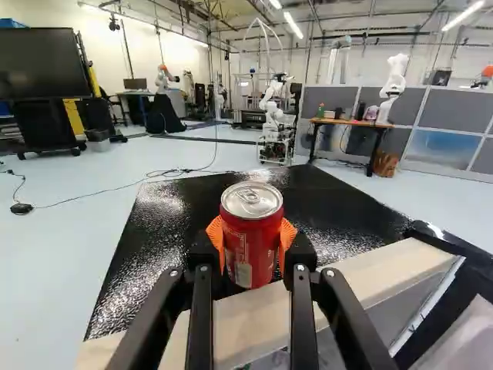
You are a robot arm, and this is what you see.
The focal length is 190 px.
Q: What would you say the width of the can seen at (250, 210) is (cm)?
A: 5.0 centimeters.
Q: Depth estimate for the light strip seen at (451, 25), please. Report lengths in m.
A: 4.621 meters.
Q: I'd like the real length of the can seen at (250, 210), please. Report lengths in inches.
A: 4.4 inches.
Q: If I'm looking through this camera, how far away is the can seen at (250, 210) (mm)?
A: 156 millimeters.
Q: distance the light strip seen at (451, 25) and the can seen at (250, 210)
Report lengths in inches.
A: 330.0 inches.
